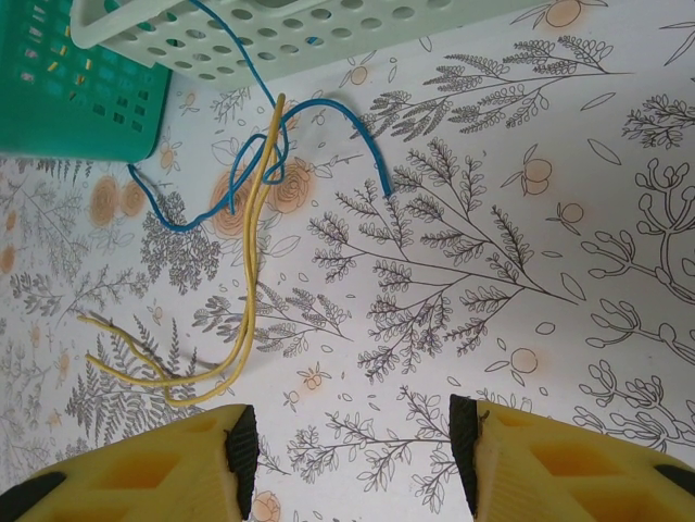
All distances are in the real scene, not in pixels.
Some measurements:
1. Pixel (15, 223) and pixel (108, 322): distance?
0.205 meters
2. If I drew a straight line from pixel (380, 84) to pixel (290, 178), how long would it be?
0.065 meters
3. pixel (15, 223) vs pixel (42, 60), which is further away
pixel (15, 223)
